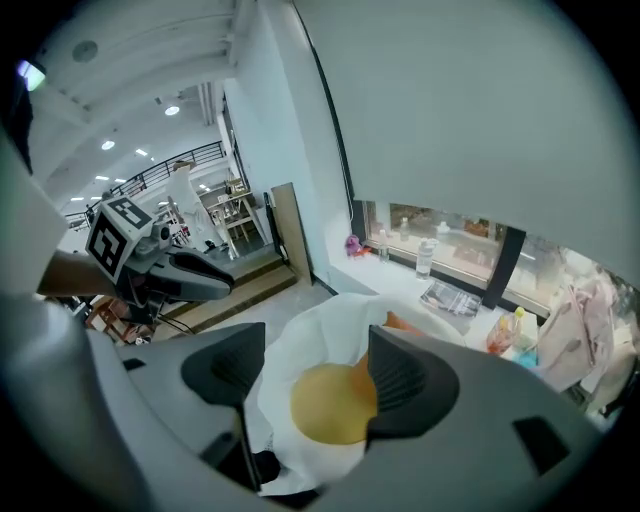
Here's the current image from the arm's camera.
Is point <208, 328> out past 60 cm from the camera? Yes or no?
yes
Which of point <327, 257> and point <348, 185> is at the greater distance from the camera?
point <327, 257>
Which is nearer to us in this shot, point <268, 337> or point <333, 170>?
point <333, 170>
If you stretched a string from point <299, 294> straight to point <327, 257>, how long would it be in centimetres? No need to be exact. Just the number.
61
